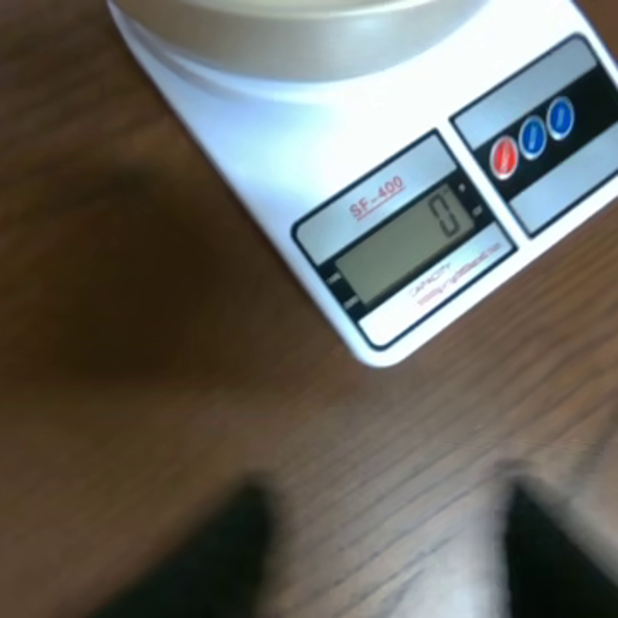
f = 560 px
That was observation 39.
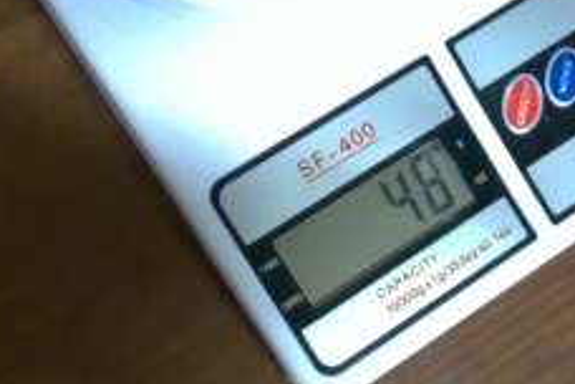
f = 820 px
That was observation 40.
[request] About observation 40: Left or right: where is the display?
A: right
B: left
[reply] A
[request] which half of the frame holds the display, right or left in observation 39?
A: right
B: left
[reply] A
